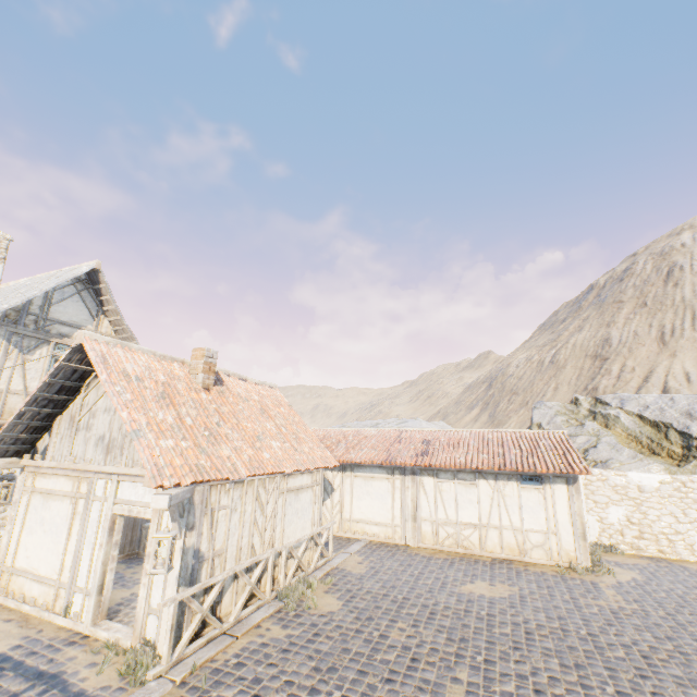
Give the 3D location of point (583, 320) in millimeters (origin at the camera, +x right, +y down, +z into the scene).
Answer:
(42342, -5010, 62875)

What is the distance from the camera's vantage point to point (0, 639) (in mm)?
6594

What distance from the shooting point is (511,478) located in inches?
502

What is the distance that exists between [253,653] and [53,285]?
12.3 m

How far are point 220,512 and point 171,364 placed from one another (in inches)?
175

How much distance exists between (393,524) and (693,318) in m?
51.1

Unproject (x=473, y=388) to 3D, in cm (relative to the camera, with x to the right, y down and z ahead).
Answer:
(2786, 888, 7788)

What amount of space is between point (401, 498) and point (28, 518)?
37.7 feet

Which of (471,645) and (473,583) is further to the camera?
(473,583)

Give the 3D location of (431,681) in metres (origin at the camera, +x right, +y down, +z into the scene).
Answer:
(1.38, 5.53, 5.79)

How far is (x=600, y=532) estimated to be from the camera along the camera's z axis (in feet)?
45.4

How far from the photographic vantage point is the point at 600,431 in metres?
19.1

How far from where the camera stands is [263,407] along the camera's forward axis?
39.5 feet

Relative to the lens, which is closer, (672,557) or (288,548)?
(288,548)

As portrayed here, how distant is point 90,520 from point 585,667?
33.5 feet

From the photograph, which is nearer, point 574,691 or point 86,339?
point 574,691

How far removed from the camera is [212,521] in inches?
286

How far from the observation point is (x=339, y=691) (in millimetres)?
5496

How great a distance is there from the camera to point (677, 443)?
16391mm

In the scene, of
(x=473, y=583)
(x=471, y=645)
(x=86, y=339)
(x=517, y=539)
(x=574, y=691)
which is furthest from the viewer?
(x=517, y=539)

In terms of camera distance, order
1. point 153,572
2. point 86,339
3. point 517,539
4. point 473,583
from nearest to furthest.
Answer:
point 153,572, point 86,339, point 473,583, point 517,539

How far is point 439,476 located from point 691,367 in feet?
131

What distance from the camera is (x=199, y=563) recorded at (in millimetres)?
6871
